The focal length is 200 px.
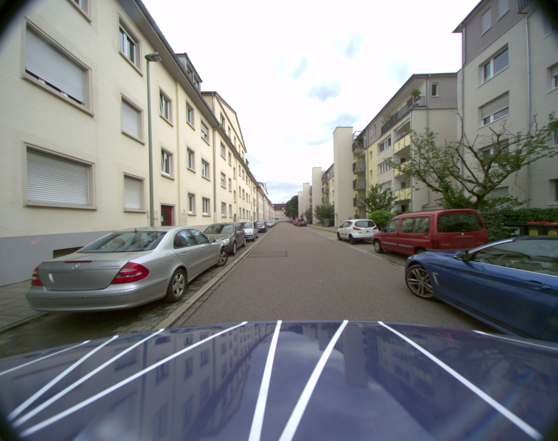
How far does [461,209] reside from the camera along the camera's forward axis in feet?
36.0

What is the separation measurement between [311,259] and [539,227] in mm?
9280

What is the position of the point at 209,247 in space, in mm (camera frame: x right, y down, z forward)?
(-2012, 720, 5606)

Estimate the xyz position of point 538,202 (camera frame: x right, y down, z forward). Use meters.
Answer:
(13.16, -1.02, 9.96)

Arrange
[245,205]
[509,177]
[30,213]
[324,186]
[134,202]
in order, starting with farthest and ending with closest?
[324,186] > [245,205] > [509,177] > [134,202] > [30,213]

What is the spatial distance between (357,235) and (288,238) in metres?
6.79

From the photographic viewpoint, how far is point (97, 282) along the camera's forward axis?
2678mm

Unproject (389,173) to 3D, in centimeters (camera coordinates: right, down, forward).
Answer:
(1330, -593, 2379)

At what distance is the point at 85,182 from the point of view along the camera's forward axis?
6388mm

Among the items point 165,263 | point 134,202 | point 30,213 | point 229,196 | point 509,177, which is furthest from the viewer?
point 229,196

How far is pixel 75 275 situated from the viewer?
2.69 m

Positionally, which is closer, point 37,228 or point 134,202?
point 37,228

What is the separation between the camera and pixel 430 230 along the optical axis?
5.72 m

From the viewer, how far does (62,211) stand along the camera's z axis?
5.49 metres

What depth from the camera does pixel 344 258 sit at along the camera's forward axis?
8.20 meters

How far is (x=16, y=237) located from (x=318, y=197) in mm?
54357

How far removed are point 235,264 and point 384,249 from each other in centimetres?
610

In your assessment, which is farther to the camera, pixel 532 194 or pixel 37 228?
pixel 532 194

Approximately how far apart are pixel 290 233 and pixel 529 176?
55.6 feet

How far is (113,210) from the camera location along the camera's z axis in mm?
7270

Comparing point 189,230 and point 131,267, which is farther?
point 189,230

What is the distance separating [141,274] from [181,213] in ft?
32.9

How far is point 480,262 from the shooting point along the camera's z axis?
2.71m
